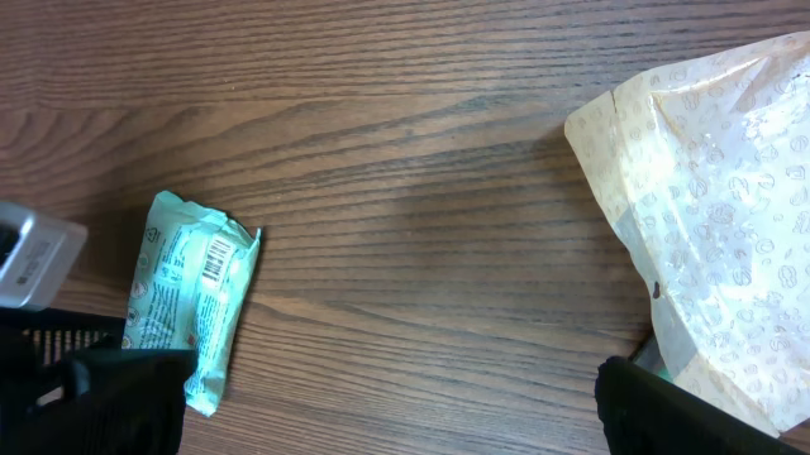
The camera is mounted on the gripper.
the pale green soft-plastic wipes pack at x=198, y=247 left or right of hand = left
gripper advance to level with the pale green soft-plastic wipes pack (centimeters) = 15.6
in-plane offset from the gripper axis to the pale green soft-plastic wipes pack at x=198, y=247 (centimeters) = left: 12.9, down: 4.8
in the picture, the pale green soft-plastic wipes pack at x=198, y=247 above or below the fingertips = above
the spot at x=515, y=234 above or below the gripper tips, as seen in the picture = above
